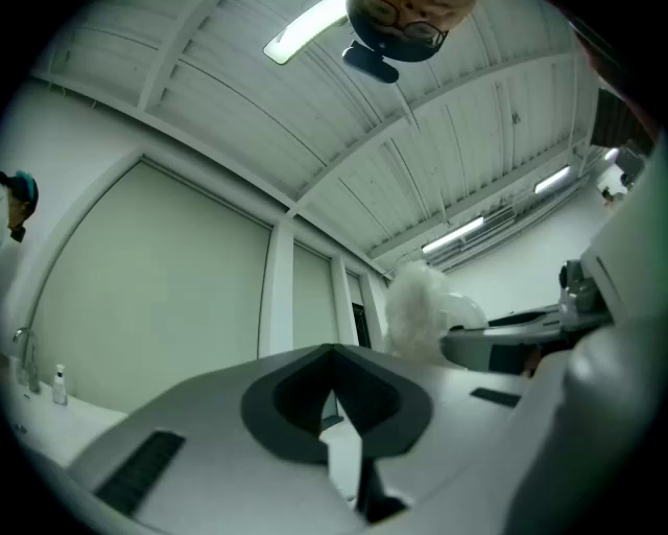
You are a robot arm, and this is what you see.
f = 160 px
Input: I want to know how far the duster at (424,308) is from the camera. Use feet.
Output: 0.4 ft.
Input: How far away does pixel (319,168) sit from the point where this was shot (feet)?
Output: 5.0 ft.
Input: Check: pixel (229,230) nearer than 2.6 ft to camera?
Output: No.
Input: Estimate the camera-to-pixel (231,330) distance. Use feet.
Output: 3.1 ft.
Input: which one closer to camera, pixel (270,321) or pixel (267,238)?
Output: Pixel (270,321).
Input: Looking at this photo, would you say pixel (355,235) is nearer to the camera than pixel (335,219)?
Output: No.
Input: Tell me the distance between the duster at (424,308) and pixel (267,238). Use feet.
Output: 5.7 ft.
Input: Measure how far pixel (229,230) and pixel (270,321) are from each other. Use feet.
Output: 3.0 ft.
